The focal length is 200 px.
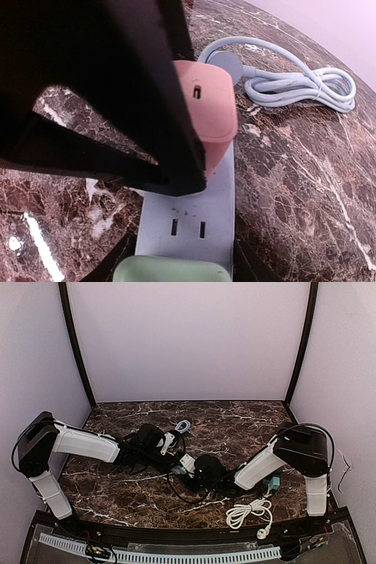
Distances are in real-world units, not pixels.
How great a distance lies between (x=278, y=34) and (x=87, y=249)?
0.42 meters

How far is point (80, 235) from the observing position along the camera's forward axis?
9.8cm

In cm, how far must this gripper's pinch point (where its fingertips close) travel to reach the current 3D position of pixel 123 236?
3.4

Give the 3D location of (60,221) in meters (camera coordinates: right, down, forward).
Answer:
(-0.074, 0.049, 0.100)

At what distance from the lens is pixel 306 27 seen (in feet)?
1.21

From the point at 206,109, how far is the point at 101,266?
2.92 inches

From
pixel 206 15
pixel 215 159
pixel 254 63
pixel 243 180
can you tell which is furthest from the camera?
pixel 206 15

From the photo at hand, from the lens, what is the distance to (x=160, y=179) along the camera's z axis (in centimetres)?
6.6

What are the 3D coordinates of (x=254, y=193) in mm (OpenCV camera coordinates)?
(49, 36, 129)

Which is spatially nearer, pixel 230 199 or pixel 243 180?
pixel 230 199

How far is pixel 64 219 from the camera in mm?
102

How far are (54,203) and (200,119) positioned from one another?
0.353 ft

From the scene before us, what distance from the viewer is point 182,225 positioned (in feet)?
0.28

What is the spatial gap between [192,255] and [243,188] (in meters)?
0.07

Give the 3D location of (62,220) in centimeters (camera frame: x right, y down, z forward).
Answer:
(-7.3, 4.8, 10.1)

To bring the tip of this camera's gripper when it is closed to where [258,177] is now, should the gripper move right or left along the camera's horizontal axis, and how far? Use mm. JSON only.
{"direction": "right", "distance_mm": 54}

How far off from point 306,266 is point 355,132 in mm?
186

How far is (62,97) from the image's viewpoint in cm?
15.6

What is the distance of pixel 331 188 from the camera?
13.8 cm

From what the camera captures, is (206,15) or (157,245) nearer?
(157,245)

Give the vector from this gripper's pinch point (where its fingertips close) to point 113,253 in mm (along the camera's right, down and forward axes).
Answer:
(-33, 0, -13)

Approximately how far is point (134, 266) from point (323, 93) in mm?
233

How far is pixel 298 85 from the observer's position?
7.15 inches

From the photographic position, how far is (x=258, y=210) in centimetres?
12.3

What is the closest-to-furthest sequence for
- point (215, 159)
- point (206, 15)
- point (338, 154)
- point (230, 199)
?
1. point (215, 159)
2. point (230, 199)
3. point (338, 154)
4. point (206, 15)

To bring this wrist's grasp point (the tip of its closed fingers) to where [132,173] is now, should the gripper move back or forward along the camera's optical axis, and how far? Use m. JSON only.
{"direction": "back", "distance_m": 0.032}
